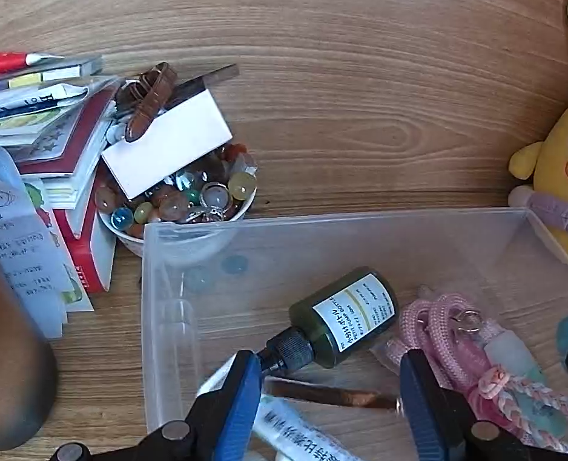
Is the spot at pixel [146, 206] or the spot at pixel [238, 380] the nearer one?
=> spot at pixel [238, 380]
Looking at this photo, is the spot at pixel [494, 228] or the spot at pixel [19, 223] farther from where the picture was taken?
=> spot at pixel [494, 228]
Compute the depth of the spot at pixel [82, 189] in camera coordinates. (in centimetres) Leave out the unit.
=> 18.3
What's the depth of the spot at pixel [487, 167] in this frame? (in centimetres) Leave out the unit.
=> 35.6
So how far away from us is the spot at pixel [260, 267] in this picture? (in centimetres) Leave out the unit.
=> 21.2
Roughly how far is the spot at pixel [82, 189] from the spot at pixel [146, 206] in the actual scene? (in centimetres) Leave out the unit.
=> 4.4
how far the spot at pixel [238, 380] from the spot at pixel [487, 167]
(in centimetres) Leave out the unit.
=> 36.5
Q: distance between the spot at pixel [260, 267] and the spot at pixel [19, 223]? (in centimetres) Leave out the unit.
=> 14.0
